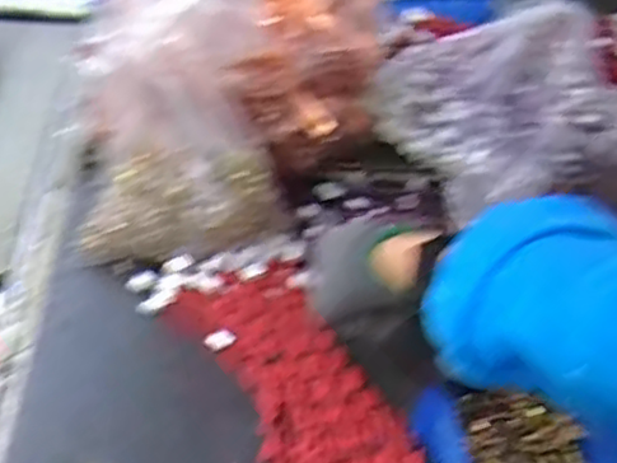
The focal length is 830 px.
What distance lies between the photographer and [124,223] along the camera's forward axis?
2.460 ft

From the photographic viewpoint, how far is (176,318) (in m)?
0.706

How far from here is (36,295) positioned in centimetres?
73.5

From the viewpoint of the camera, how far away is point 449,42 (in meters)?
1.035

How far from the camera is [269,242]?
0.814 meters

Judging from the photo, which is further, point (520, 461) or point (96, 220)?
point (96, 220)

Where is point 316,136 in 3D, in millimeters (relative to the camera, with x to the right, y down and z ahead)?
(7, -94, 844)

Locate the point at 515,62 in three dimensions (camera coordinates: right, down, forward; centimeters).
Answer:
(23.0, -18.7, 95.6)

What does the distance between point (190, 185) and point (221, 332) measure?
150 mm

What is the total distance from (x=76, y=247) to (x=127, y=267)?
0.050m

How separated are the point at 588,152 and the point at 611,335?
1.619 feet

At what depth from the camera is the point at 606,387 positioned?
1.278 feet

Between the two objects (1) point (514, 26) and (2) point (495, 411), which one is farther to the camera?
(1) point (514, 26)

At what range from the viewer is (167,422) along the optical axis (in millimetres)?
626

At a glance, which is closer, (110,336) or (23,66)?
(110,336)

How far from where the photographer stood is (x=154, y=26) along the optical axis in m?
0.702

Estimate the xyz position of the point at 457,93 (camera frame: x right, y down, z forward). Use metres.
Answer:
(0.163, -0.151, 0.938)

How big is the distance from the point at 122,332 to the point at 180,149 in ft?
0.573

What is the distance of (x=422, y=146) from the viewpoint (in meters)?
0.902

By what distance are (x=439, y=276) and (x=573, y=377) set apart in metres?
0.110

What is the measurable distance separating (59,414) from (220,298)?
17.0cm

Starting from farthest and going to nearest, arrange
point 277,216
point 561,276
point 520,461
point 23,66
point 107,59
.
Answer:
1. point 23,66
2. point 277,216
3. point 107,59
4. point 520,461
5. point 561,276

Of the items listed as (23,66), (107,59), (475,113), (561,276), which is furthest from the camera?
(23,66)
